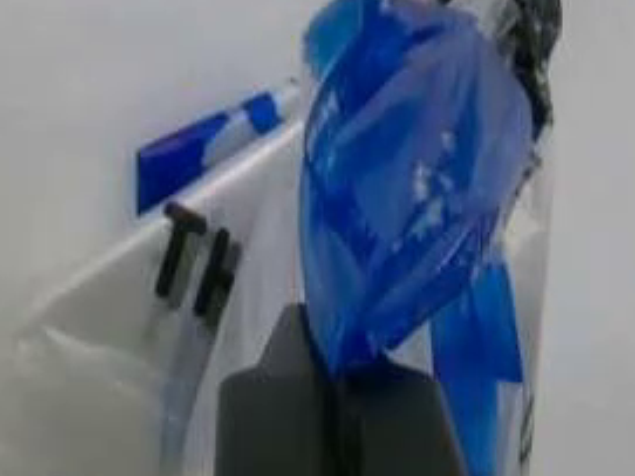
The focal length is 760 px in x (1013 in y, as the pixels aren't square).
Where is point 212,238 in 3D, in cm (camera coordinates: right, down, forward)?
(-4.3, 0.0, 30.6)

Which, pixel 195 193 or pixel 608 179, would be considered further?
pixel 608 179

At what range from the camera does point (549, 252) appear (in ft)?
1.416

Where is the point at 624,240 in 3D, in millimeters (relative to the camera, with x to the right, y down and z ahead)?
(176, 2, 456)

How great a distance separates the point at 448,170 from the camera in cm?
12.5

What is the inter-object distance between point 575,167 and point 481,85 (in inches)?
12.10

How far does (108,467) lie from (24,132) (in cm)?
10.6

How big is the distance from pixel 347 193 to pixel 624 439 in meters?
0.436

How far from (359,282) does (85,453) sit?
0.711 feet

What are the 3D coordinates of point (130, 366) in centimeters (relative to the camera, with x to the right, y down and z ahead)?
(-7.7, 3.9, 30.2)

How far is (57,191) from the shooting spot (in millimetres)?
298

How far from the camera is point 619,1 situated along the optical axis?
1.355ft

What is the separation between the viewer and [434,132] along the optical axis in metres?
0.129

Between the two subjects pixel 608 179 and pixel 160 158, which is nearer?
pixel 160 158

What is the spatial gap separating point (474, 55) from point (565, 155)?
0.973 ft

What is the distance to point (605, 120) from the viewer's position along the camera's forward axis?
427 millimetres

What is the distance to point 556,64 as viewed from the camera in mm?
403

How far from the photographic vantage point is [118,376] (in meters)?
0.301

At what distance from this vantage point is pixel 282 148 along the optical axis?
31.1 centimetres

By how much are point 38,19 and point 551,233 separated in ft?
0.921
